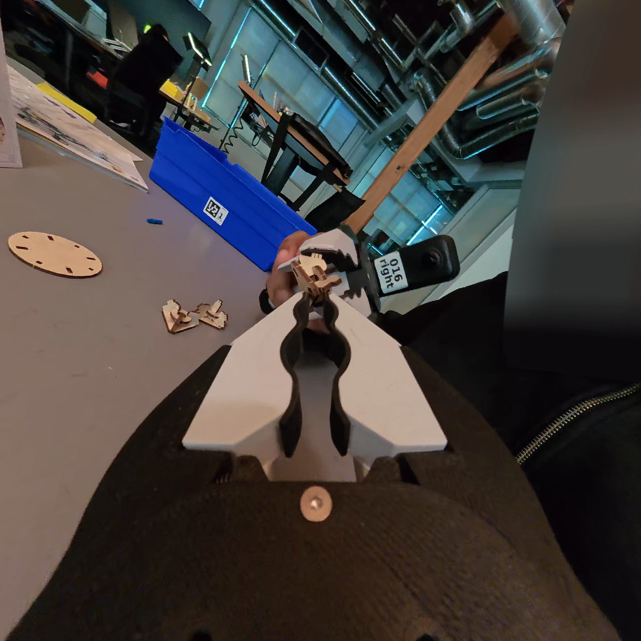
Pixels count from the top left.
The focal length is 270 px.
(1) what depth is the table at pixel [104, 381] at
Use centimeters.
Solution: 16.2 cm
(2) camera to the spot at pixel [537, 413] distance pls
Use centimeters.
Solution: 21.1 cm
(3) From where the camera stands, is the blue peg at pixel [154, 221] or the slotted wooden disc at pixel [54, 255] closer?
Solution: the slotted wooden disc
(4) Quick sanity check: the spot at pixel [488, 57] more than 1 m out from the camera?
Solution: yes
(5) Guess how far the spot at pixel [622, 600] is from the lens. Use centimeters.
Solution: 13.1 cm
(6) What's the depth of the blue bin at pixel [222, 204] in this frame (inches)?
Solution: 18.4 in
